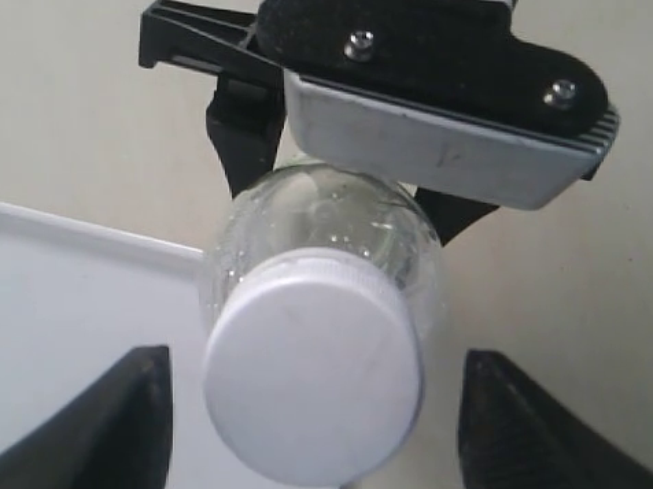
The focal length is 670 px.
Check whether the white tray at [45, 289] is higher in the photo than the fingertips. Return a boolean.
True
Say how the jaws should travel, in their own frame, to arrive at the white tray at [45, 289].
6.3 inches to the left, 4.3 inches down, 10.3 inches forward
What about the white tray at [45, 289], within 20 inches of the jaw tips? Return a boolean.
True
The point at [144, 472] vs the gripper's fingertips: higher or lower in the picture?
Lower
